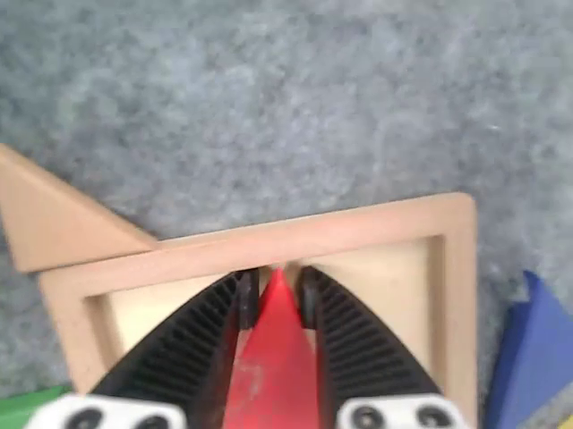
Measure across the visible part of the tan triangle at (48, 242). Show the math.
True size ≈ 2.5 cm
Edges: (31, 271), (80, 192)
Size in the image = √((80 - 31)² + (271 - 192)²) = 93 px
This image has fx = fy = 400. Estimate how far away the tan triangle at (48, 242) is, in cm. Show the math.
Distance from the camera = focal length · true size / size in the image = 400 · 2.5 / 93 = 10.8 cm
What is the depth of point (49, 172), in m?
0.109
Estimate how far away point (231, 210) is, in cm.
12.0
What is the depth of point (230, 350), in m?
0.101
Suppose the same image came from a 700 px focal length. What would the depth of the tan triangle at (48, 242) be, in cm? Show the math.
Distance from the camera = focal length · true size / size in the image = 700 · 2.5 / 93 = 18.8 cm
